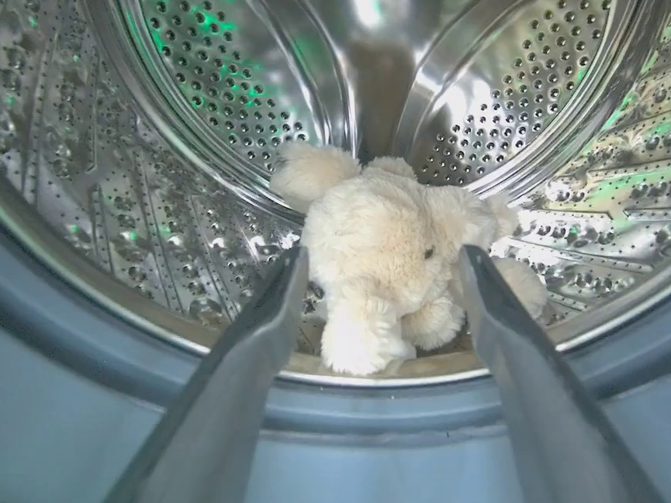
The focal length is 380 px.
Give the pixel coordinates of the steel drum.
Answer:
(210, 82)

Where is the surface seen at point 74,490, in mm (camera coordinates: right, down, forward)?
(-84, 77, 133)

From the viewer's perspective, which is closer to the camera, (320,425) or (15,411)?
(15,411)

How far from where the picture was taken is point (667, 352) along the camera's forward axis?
0.454 feet

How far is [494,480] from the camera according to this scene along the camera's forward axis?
0.503 ft

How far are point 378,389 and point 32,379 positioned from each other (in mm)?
146

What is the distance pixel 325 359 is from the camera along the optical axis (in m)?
0.221

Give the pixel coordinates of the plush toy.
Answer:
(396, 260)

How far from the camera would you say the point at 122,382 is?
0.170 metres

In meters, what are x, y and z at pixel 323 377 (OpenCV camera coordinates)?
(-0.006, 0.069, 0.211)

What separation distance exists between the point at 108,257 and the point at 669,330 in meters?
0.256

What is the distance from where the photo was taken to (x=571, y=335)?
0.173 m

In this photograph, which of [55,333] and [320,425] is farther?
[320,425]

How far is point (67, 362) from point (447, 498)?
160 mm

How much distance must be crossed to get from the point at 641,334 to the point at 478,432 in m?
0.087

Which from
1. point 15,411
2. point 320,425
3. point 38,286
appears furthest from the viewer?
point 320,425

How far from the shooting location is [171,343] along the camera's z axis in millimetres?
192

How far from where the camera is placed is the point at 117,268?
0.197 metres

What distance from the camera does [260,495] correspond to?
16.0 cm
